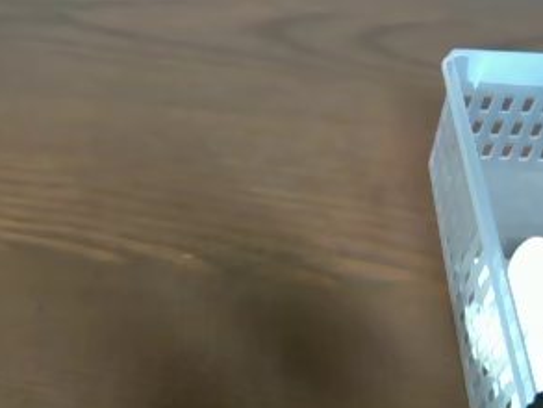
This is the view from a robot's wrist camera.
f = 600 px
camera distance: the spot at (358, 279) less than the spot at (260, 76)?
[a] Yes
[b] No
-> a
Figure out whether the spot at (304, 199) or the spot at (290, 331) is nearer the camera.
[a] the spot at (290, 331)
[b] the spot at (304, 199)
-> a
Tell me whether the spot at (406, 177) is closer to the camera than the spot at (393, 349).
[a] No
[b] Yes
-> a
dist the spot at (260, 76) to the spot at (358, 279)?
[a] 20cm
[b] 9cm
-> a
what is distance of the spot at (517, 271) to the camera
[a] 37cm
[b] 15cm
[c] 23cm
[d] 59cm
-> a
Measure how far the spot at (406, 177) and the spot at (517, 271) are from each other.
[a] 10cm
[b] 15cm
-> a
